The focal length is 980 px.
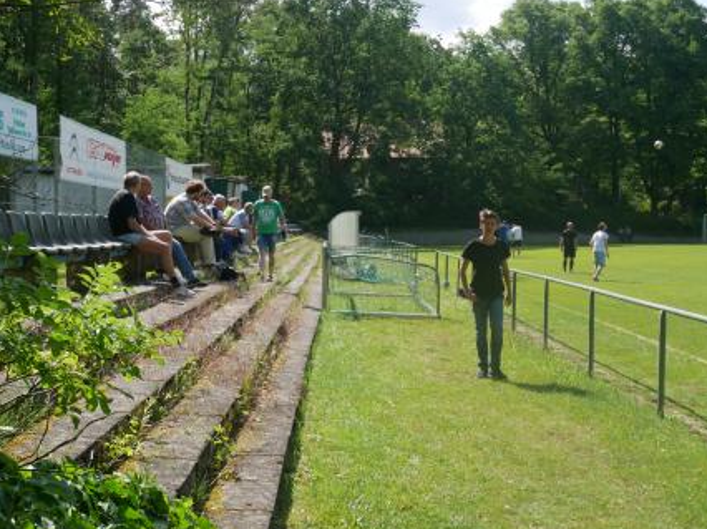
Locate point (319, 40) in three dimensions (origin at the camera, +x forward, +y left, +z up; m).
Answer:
(68.78, 2.39, 15.63)

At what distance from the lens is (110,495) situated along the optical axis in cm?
270

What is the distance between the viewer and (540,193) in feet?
250

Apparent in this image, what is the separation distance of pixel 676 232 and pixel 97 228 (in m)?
66.2

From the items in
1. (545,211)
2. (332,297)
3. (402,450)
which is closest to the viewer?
(402,450)

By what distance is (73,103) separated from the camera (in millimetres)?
46924

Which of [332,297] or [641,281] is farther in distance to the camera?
[641,281]

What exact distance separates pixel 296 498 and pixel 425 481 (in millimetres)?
1027

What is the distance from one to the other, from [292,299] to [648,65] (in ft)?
234

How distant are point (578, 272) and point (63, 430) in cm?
3158

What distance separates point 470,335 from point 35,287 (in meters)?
13.5

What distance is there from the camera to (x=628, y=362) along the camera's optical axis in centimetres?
1096

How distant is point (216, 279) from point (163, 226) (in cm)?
209

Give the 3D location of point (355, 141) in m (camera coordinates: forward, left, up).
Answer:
(71.07, -0.16, 8.86)

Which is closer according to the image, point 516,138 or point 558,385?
point 558,385

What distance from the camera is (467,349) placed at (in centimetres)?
1343

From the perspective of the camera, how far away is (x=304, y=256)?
33.7 meters

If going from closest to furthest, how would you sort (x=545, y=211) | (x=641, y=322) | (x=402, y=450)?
(x=402, y=450) → (x=641, y=322) → (x=545, y=211)

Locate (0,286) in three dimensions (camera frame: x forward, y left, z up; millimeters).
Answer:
(1672, 609, -37)

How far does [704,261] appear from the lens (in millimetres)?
43380

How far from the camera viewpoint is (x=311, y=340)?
11801mm

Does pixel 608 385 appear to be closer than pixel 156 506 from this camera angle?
No

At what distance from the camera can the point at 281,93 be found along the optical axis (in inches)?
2688
